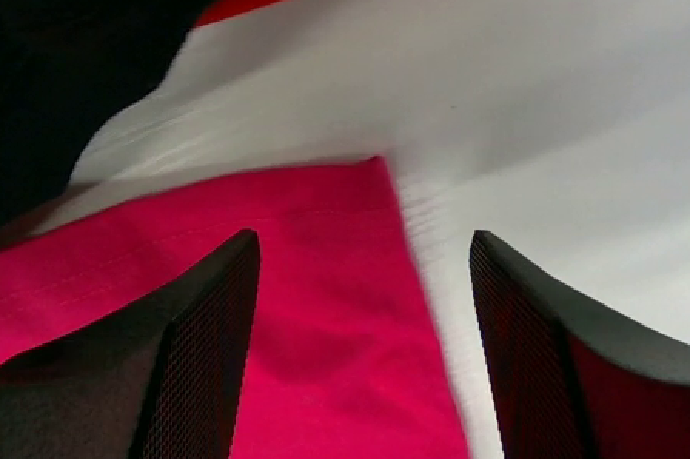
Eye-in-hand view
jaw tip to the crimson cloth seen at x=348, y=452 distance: 90 millimetres
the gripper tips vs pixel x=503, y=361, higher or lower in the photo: higher
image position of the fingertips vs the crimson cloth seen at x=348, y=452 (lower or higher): higher
